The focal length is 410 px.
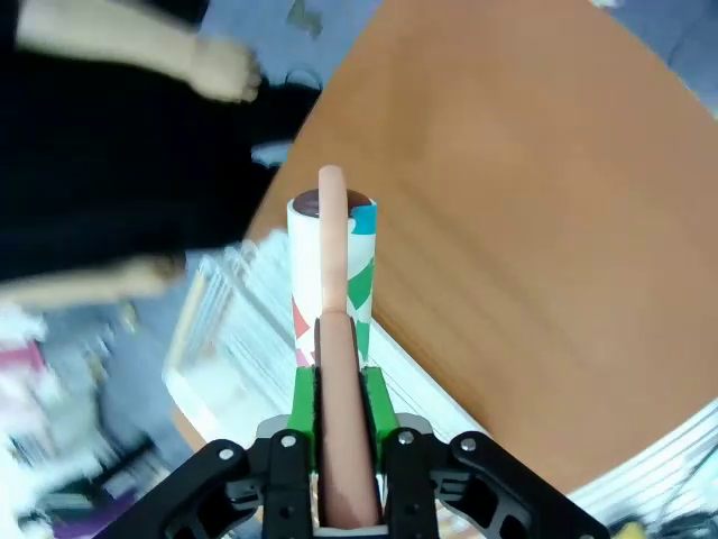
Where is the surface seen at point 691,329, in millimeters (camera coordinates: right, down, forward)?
(347, 54, 328)

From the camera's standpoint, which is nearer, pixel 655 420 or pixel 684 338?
pixel 684 338

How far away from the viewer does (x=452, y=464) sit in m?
0.102

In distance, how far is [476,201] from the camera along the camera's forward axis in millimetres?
423

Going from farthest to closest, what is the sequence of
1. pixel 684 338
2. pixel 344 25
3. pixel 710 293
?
1. pixel 344 25
2. pixel 684 338
3. pixel 710 293

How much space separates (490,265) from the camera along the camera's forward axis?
436 mm

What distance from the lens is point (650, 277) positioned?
34.3 centimetres

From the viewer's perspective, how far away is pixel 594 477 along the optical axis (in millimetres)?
436

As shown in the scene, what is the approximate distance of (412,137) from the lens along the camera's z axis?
437 millimetres

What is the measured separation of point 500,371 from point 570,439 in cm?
13.3

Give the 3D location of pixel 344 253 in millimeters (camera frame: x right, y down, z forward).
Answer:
(-7, -11, 182)

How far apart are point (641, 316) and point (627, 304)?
0.021 meters

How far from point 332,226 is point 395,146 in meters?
0.307

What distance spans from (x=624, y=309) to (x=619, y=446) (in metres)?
0.185

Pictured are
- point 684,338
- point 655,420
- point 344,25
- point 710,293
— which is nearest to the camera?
point 710,293

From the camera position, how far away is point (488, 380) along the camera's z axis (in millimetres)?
481

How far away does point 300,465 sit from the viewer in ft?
0.316

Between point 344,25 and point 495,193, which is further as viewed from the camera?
point 344,25

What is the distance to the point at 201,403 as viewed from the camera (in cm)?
58.2

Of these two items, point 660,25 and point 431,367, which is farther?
point 660,25

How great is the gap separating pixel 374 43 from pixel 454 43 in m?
0.098

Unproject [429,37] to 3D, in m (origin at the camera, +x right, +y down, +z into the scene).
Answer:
(0.074, -0.259, 0.387)

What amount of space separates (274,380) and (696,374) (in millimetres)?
612
